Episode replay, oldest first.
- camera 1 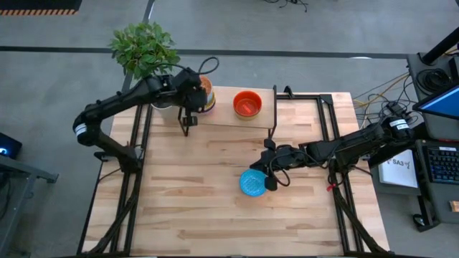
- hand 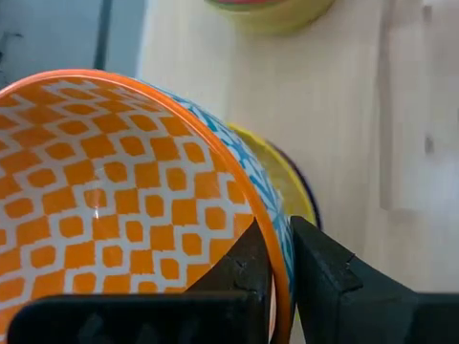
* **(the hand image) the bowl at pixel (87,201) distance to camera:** 15 cm
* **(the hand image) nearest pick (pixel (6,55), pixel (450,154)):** Pixel (450,154)
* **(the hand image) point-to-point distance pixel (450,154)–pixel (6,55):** 230 cm
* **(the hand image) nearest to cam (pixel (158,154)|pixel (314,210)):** Pixel (158,154)
